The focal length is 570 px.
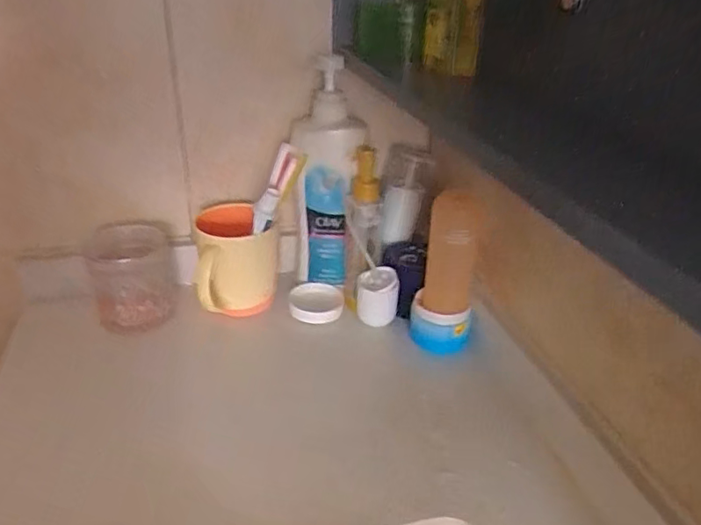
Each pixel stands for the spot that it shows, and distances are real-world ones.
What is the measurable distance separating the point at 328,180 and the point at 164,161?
0.595 feet

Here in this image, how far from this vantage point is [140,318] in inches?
23.04

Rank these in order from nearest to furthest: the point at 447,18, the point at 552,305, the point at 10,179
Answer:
the point at 447,18, the point at 552,305, the point at 10,179

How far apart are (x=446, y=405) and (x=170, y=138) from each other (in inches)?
15.57

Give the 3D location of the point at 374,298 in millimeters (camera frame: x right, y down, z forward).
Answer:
(24, 36, 577)

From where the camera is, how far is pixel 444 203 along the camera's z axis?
1.753 feet

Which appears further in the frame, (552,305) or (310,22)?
(310,22)

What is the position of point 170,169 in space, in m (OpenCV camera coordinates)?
(-0.198, -0.102, 0.627)

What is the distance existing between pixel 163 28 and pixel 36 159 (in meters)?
0.185

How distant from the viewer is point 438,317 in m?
0.555

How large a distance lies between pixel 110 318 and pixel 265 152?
23.8cm

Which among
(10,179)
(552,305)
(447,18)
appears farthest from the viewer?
(10,179)

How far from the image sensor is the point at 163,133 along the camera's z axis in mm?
606

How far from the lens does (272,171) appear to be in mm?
604

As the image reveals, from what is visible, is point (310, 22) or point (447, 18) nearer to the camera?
point (447, 18)

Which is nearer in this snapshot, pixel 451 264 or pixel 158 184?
pixel 451 264

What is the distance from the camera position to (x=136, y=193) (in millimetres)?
614

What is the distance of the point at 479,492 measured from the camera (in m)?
0.440

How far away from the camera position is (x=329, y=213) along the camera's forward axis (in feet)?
1.992

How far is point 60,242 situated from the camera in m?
0.617

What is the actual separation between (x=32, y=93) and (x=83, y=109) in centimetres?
4.5

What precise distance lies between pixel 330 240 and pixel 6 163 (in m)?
0.337

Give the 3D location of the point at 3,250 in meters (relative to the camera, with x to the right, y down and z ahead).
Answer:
(-0.376, -0.013, 0.617)
